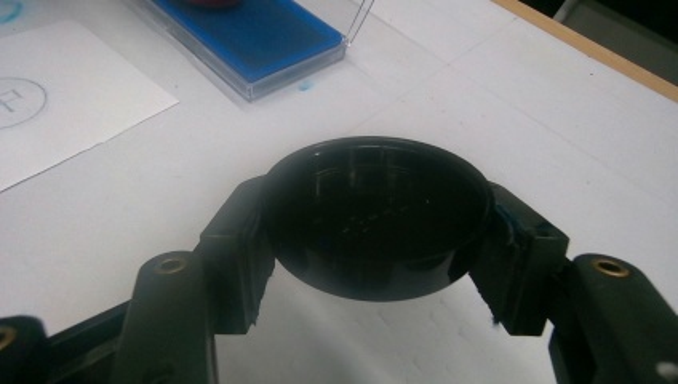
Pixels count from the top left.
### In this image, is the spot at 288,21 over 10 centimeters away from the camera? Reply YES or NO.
YES

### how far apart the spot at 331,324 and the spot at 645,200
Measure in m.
0.227 meters

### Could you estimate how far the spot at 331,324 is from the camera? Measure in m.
0.145 meters

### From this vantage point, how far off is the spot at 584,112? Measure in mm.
276 millimeters

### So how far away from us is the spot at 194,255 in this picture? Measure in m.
0.073 meters

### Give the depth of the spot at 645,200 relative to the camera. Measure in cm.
22.7 centimeters

